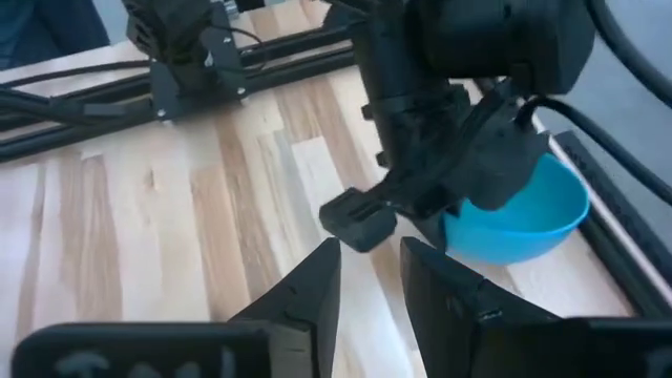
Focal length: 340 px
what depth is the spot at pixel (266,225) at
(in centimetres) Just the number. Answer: 38.9
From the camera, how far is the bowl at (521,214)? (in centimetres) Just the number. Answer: 33.3
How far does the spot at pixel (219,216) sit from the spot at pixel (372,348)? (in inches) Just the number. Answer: 8.6
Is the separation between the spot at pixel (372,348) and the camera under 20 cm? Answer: No
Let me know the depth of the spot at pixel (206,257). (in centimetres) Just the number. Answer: 37.4
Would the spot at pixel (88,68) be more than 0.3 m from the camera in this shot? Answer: Yes
